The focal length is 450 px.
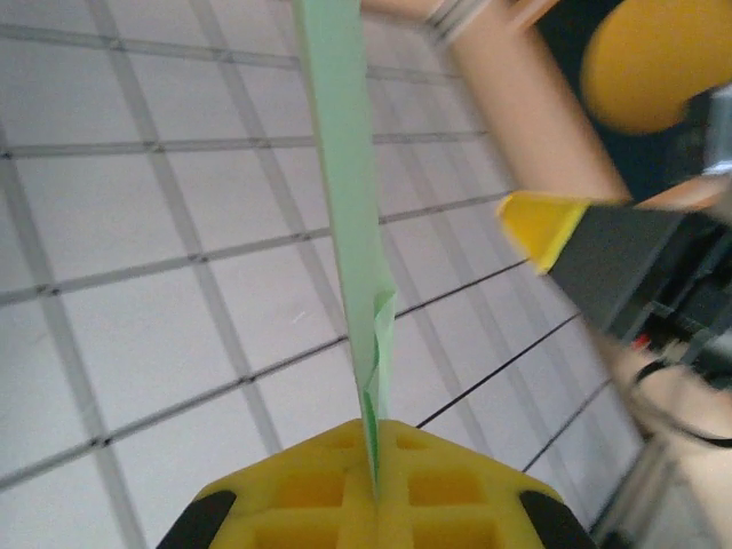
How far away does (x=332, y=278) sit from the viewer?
0.417m

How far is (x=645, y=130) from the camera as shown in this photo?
0.603 m

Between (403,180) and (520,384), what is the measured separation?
0.898 ft

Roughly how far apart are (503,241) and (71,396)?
0.513 meters

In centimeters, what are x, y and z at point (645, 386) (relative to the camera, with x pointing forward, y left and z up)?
(66.8, -42.0, -16.2)

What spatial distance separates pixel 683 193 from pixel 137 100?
2.116 ft

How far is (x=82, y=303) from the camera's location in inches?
11.41

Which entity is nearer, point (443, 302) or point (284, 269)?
point (284, 269)

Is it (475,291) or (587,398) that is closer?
(475,291)

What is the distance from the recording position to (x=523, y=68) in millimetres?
698

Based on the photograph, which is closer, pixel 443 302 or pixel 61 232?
pixel 61 232

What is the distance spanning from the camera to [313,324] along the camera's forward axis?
38.7 centimetres

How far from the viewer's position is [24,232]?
285mm

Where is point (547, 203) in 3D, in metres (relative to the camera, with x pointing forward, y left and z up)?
(0.199, -0.081, 0.033)

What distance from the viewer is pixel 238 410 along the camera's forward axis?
1.060ft

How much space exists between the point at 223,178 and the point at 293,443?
0.225 meters

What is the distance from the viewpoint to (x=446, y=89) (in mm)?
674
